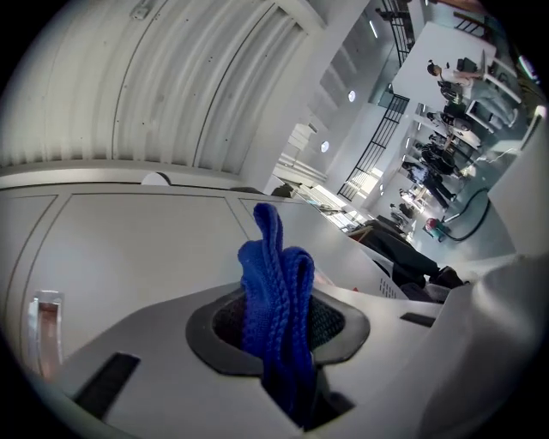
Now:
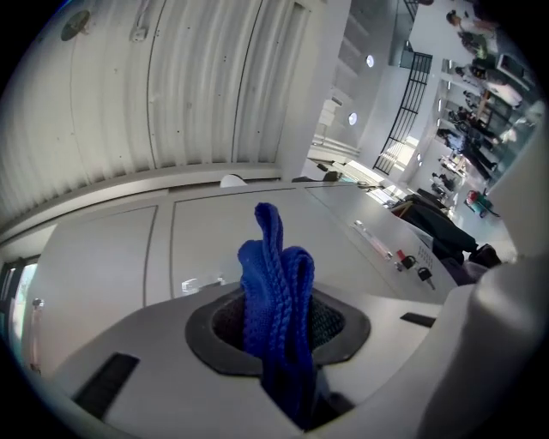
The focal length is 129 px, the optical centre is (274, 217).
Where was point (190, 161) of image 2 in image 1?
[149, 158]
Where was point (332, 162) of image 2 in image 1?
[300, 184]
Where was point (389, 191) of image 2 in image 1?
[350, 216]
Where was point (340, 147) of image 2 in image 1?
[309, 171]
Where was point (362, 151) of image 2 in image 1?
[329, 177]
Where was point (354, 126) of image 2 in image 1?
[325, 153]
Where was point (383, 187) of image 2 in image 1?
[344, 212]
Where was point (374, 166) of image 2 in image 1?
[338, 192]
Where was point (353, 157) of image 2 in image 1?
[320, 182]
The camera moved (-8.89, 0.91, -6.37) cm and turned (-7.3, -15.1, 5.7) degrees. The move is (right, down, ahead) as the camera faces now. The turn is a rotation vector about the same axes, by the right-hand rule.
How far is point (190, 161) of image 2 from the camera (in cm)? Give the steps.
Match in image 1: (149, 158)
Lens distortion: too large to triangulate
Depth by eye ~ 102.0 cm
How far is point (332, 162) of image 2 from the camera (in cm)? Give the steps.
Match in image 1: (300, 184)
Lens distortion: small
Corrected for the turn = (300, 184) rotated by (7.3, 15.1, -5.7) degrees = (336, 157)
Shift in y = 157 - 162 = -5 px, too small to triangulate
Depth by eye ~ 481.5 cm
